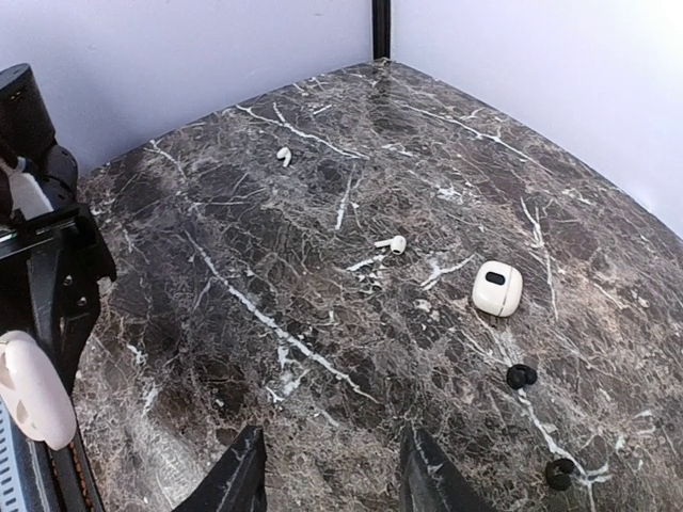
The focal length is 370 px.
Query: Compute the depth of pixel (481, 315) in camera coordinates.
Result: The camera is 30.8 cm from pixel (481, 315).
Query: Find the distance between pixel (628, 436) and pixel (245, 443).
Result: Just about 32.4 cm.
Query: Would you say pixel (53, 109) or pixel (353, 296) is farther from the camera?
Result: I'd go with pixel (53, 109).
Query: How far away does pixel (245, 443) sit from the point where this was shot?
Result: The depth is 8.3 cm.
Query: I'm trying to tell which is farther from the camera, pixel (51, 324) or pixel (386, 319).
Result: It's pixel (386, 319).
